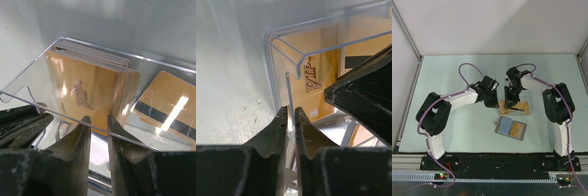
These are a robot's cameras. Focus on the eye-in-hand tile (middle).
The card marked VIP at (318, 67) lies roughly 4.2 cm from the fingertips.
